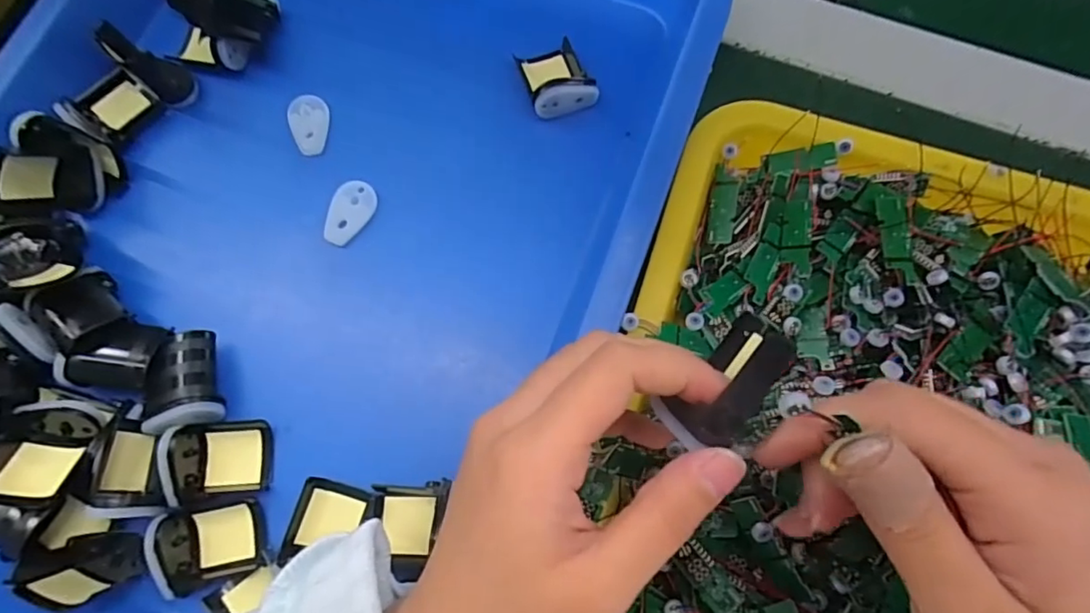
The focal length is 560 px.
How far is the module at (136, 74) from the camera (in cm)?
29.9
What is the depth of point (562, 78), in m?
0.300
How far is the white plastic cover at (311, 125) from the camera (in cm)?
31.1
